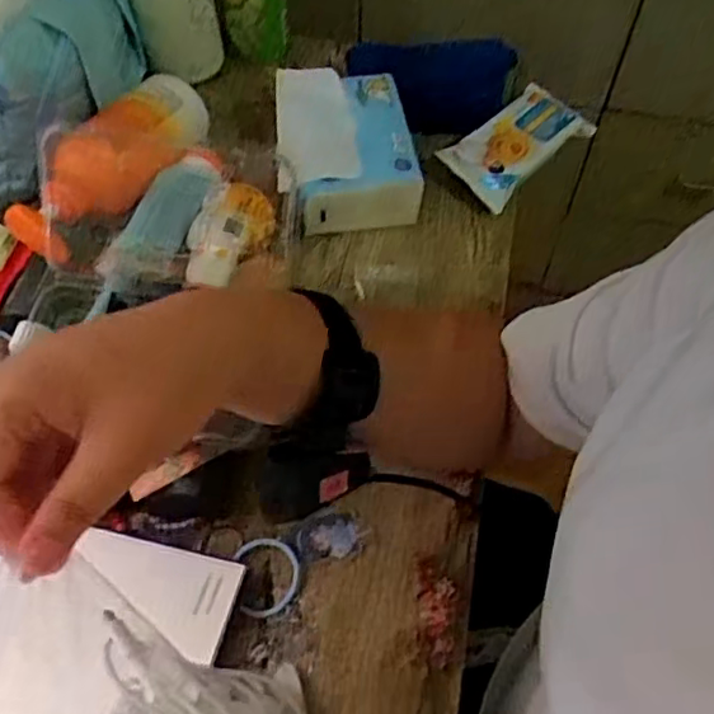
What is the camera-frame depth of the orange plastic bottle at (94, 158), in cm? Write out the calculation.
Edge pixels: (11, 234), (189, 85)
Physical size across the line of sight: about 18.7 cm
Size in pixels = sqrt((189 - 11)^2 + (234 - 85)^2) = 232 px
Focal length: about 750 px
Depth = focal length * physical size / size in pixels = 750 * 18.7 / 232 = 60.5 cm
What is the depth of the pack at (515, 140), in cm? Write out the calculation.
Edge pixels: (465, 184), (562, 102)
Physical size across the line of sight: about 11.6 cm
Size in pixels = sqrt((562 - 465)^2 + (184 - 102)^2) = 127 px
Depth = focal length * physical size / size in pixels = 750 * 11.6 / 127 = 68.5 cm
